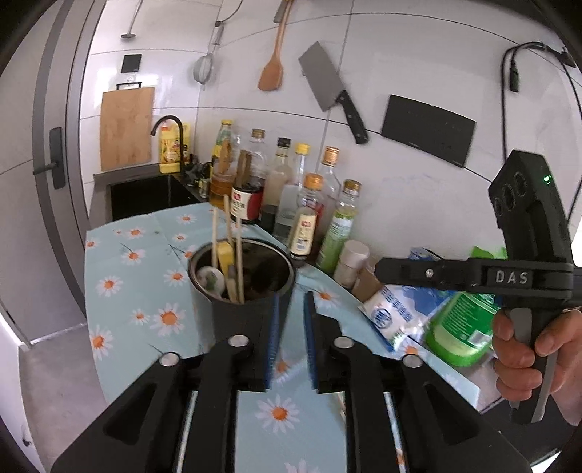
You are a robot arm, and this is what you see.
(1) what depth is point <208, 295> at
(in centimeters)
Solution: Estimated at 16.9 cm.
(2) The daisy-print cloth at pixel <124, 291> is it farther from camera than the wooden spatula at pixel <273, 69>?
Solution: No.
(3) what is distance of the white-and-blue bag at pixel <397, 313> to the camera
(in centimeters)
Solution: I'd estimate 35.9 cm.
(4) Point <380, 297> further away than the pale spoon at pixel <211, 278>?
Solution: Yes.
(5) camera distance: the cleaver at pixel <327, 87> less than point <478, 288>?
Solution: No.
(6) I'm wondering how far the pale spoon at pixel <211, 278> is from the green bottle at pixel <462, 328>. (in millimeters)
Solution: Close to 407 mm.
